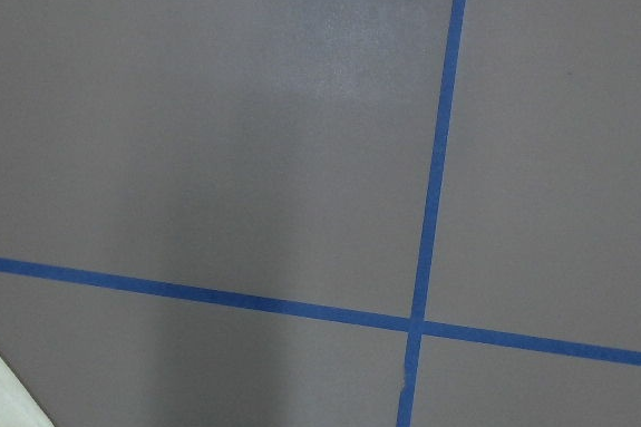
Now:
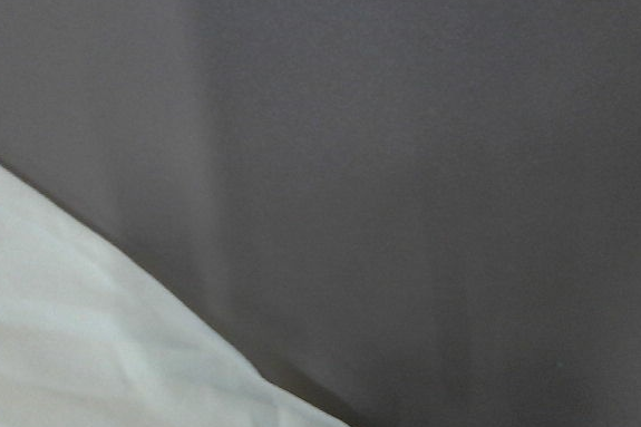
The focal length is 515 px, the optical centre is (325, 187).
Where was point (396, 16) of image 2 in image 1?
[199, 358]
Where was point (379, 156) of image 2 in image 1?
[176, 413]
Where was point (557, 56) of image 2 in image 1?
[255, 392]
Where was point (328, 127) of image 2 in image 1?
[159, 395]
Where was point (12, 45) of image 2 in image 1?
[37, 320]
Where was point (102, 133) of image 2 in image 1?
[62, 369]
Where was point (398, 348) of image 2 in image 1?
out of view
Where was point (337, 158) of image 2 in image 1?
[159, 409]
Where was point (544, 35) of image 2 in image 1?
[252, 382]
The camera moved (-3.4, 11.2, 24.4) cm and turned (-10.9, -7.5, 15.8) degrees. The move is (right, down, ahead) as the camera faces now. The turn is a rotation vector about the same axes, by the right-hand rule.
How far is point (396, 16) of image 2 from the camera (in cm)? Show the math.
Same point in image 1: (199, 358)
Lens distortion: small
With the camera's turn undone = (199, 358) rotated by (10.9, 7.5, -15.8) degrees = (307, 270)
Shift in y = 270 - 16 = 254 px
Pixels from centre = 270 - 187 = 83 px
Depth = (focal length * move down - pixels from centre * move ahead) / shift = (515 * 11.2 - 83 * 24.4) / 254 = (5768 - 2025.2) / 254 = 3742.8 / 254 = 14.7 cm
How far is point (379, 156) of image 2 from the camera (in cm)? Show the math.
Same point in image 1: (176, 413)
Lens distortion: small
With the camera's turn undone = (176, 413) rotated by (10.9, 7.5, -15.8) degrees = (301, 321)
Shift in y = 321 - 156 = 165 px
Pixels from centre = 321 - 187 = 134 px
Depth = (focal length * move down - pixels from centre * move ahead) / shift = (515 * 11.2 - 134 * 24.4) / 165 = (5768 - 3269.6) / 165 = 2498.4 / 165 = 15.1 cm
